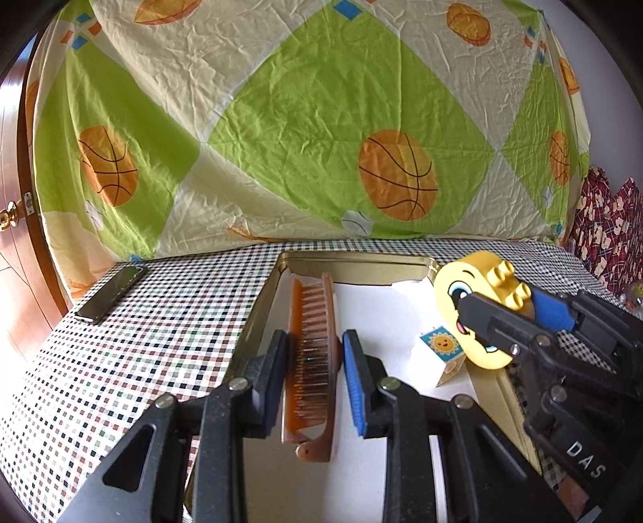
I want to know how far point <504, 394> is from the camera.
0.121 m.
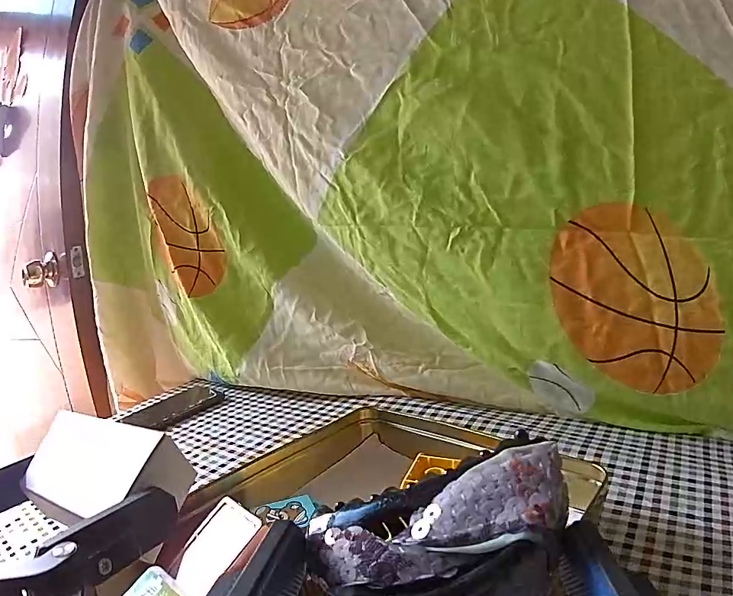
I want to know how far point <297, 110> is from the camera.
0.462 m.
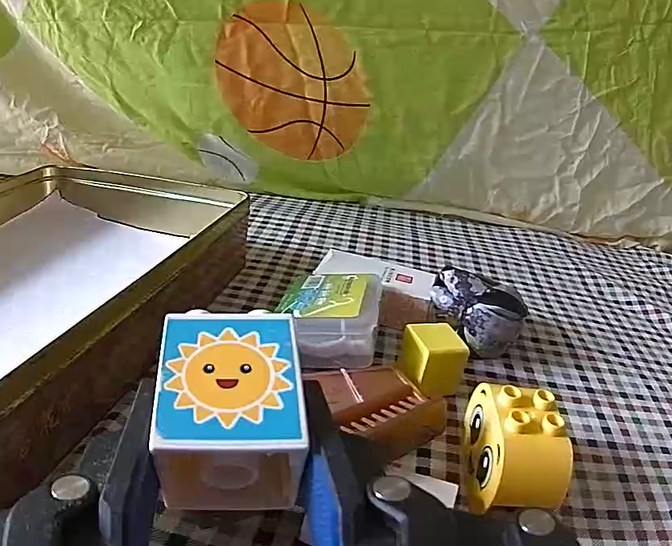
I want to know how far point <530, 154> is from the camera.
0.485 m.
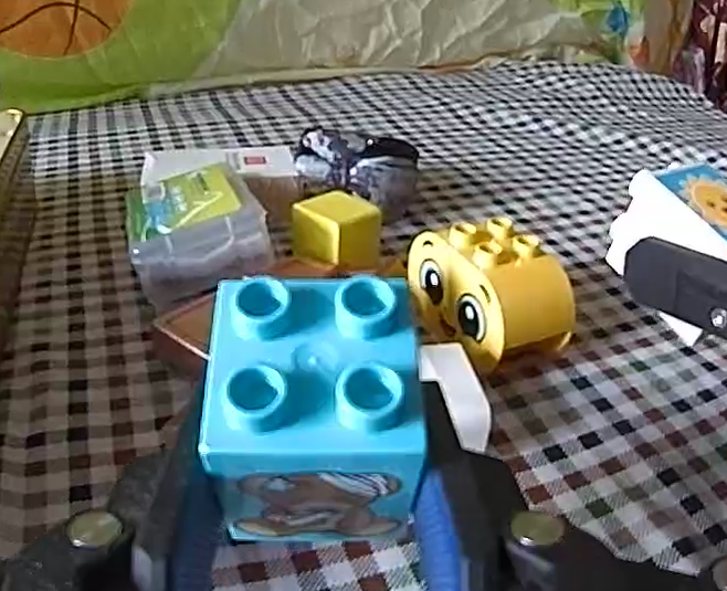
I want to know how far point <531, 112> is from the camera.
0.513 m.
